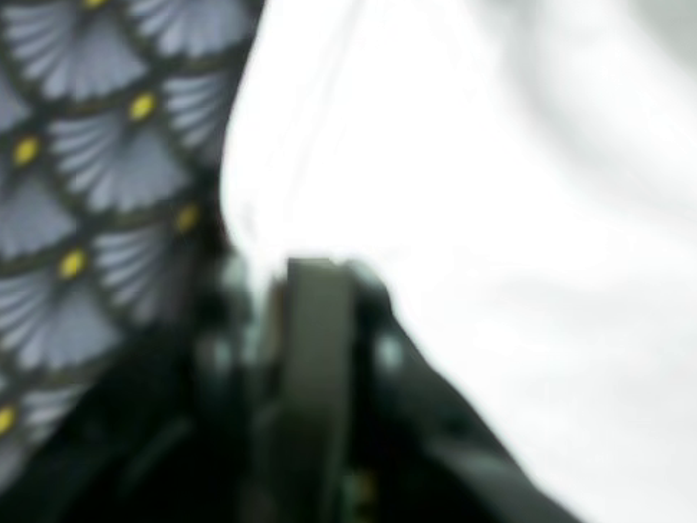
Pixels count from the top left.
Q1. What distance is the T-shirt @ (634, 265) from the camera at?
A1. 179 mm.

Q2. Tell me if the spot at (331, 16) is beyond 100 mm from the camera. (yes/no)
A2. Yes.

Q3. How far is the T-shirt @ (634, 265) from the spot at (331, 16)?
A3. 85 mm.

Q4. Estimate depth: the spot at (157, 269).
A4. 177 mm.

